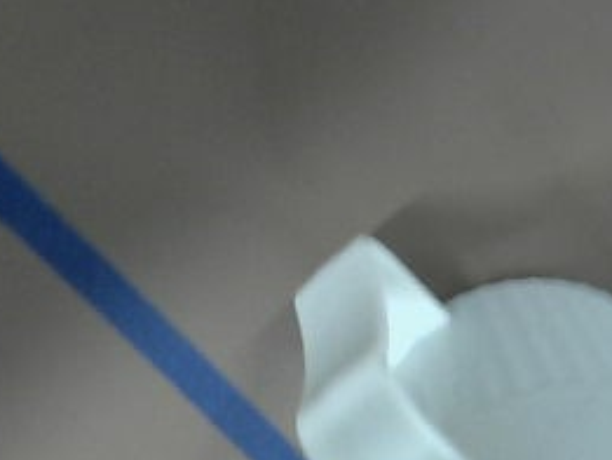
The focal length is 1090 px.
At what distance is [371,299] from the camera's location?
228mm

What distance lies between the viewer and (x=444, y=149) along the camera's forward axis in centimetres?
24.9

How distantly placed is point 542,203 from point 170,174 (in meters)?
0.086

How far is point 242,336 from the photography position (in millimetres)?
261

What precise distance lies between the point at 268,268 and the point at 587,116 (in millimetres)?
81

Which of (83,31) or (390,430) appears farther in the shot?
(83,31)

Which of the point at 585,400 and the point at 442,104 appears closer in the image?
the point at 585,400

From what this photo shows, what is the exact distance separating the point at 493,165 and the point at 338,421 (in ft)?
0.271

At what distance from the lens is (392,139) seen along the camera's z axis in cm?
24.8

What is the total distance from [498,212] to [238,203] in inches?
2.38

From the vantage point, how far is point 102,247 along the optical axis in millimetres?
252

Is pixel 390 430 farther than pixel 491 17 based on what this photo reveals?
No

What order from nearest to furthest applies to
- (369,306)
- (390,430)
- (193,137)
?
(390,430) < (369,306) < (193,137)

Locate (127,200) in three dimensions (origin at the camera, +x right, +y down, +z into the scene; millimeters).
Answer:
(-40, -6, 249)

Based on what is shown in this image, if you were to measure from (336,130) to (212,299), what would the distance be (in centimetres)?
4.9

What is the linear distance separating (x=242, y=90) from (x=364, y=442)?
0.087m

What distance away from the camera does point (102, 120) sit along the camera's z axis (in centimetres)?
24.3

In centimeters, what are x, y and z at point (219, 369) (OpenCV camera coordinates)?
(-2.1, 3.4, 26.3)

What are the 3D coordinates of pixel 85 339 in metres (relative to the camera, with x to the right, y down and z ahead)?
(-0.052, 0.026, 0.259)

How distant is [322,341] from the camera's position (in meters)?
0.229

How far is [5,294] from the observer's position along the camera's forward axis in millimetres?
254

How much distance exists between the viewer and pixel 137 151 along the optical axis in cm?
24.6

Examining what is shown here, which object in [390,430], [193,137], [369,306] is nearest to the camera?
[390,430]
